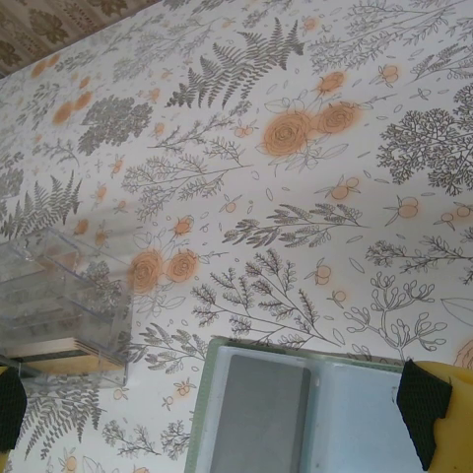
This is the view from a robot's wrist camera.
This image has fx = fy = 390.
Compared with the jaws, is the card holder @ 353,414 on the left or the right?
Right
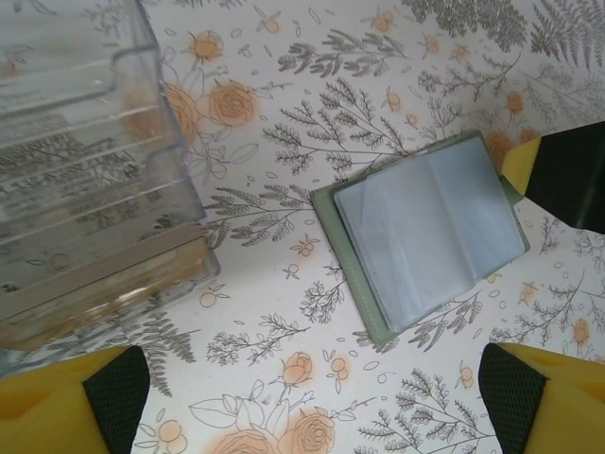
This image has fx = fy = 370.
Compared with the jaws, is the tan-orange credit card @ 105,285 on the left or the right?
Left
